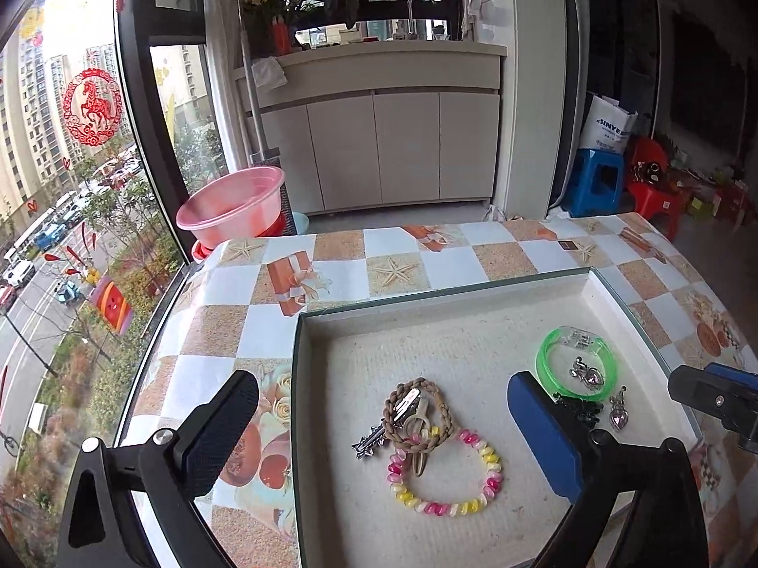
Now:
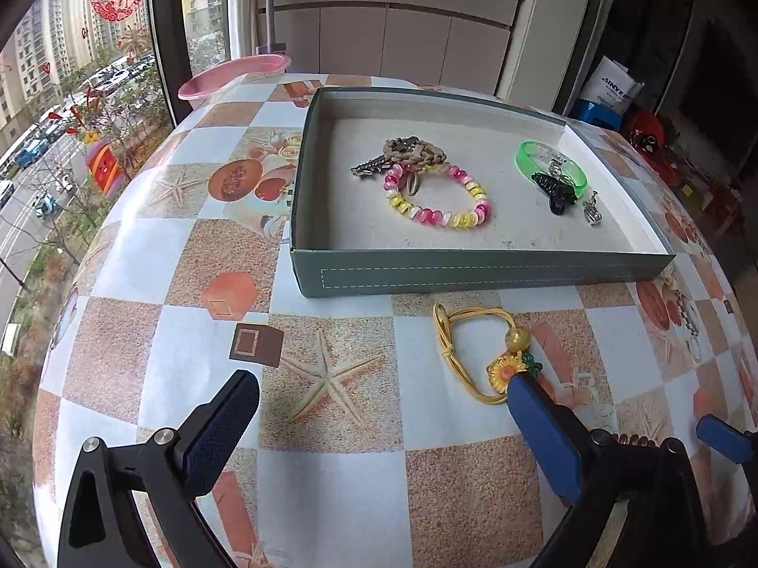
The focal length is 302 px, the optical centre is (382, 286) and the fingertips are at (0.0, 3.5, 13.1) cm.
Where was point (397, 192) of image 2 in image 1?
[401, 486]
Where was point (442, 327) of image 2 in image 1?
out of view
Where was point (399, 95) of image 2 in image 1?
[392, 306]
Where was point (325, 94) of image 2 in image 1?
[309, 319]
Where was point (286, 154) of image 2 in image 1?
[281, 413]
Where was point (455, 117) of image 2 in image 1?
[461, 309]
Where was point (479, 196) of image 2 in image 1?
[491, 465]
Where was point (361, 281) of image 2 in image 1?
out of view
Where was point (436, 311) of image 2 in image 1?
out of view
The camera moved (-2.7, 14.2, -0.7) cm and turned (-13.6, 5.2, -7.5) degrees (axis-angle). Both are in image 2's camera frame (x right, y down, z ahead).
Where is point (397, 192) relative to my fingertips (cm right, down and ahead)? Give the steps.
In image 1: (401, 486)
Lens distortion: too large to triangulate
Depth by eye: about 18.5 cm
Right of the camera: about 0.9 cm
Down from the camera: about -6.0 cm
Offset = (right, down, depth) - fingertips = (0.9, -6.0, 18.5) - (0.0, 3.5, 13.1) = (0.9, -9.5, 5.4) cm
Between the fingers? no
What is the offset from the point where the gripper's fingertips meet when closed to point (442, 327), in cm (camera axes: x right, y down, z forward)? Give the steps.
In image 1: out of view, so can't triangulate
Depth by eye: about 13.8 cm
Right of the camera = (x - centre x) * depth / focal length = (442 - 382) * 13.8 / 302 = 2.7 cm
Down from the camera = (y - centre y) * depth / focal length = (327 - 286) * 13.8 / 302 = 1.9 cm
Offset = (right, down, depth) - fingertips = (2.7, 1.9, 13.8) - (0.0, 3.5, 13.1) = (2.7, -1.6, 0.7) cm
Between the fingers? maybe
